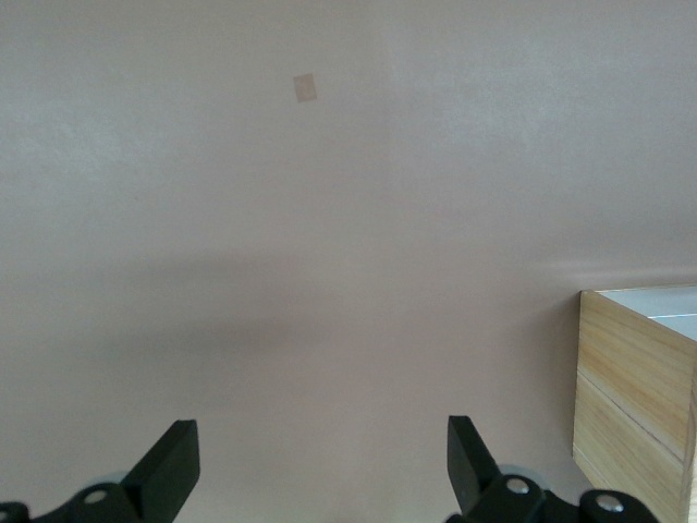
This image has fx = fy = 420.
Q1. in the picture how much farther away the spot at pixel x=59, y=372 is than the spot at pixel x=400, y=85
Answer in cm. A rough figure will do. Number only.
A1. 8

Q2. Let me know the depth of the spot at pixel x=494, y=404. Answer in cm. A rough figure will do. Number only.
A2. 59

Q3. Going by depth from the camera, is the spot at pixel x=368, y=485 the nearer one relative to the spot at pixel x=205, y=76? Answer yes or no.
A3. No

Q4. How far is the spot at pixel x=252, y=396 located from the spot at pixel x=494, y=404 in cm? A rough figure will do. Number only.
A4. 34

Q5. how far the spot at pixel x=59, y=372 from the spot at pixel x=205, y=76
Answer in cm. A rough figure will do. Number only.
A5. 45

